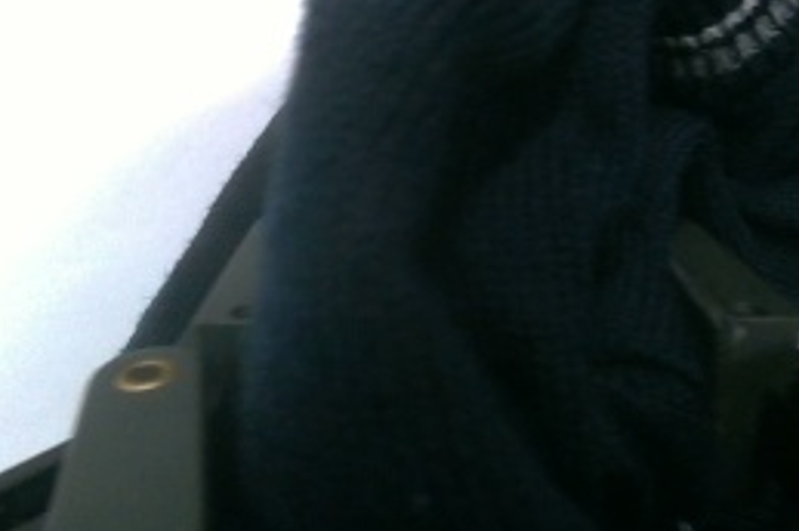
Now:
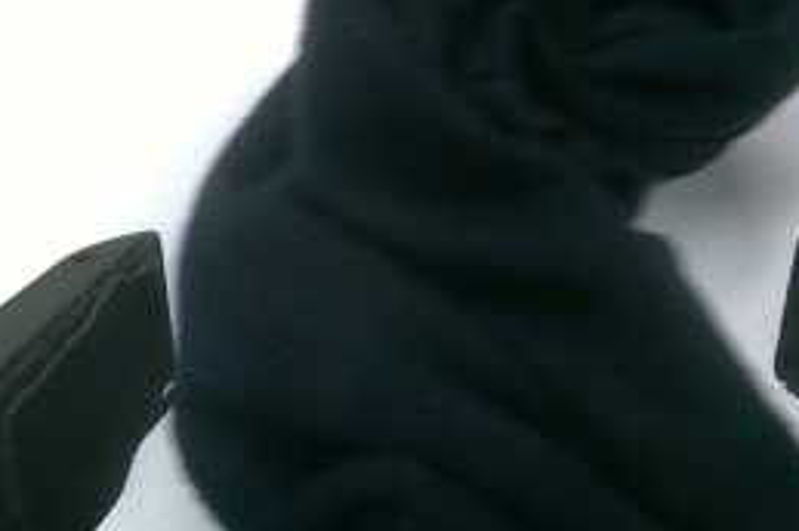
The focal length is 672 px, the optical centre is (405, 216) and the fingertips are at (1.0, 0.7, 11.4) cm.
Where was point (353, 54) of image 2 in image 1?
[380, 347]
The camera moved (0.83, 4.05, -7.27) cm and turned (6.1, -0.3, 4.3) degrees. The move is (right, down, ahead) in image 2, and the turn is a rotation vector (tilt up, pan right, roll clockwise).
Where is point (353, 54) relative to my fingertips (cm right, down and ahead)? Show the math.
Same point in image 1: (380, 347)
Lens distortion: small
Corrected for the turn = (380, 347) rotated by (-6.1, 0.3, -4.3) degrees = (396, 424)
Disparity in y = 424 - 54 = 370 px
Pixels from centre = 424 - 216 = 208 px
Depth = (focal length · move down - pixels from centre · move ahead) / disparity = (672 · 4.05 - 208 · (-7.27)) / 370 = (2721.6 - (-1512.16)) / 370 = 4233.76 / 370 = 11.4 cm
Right of the camera = (x - centre x) · depth / focal length = (353 - 405) · 11.4 / 672 = -0.9 cm
Down from the camera = (y - centre y) · depth / focal length = (54 - 216) · 11.4 / 672 = -2.7 cm
From the fingertips = (right, down, depth) - fingertips = (-0.9, -2.7, 11.4) - (1.0, 0.7, 11.4) = (-1.9, -3.4, 0.0) cm
Would closing now pinch that exact spot? no
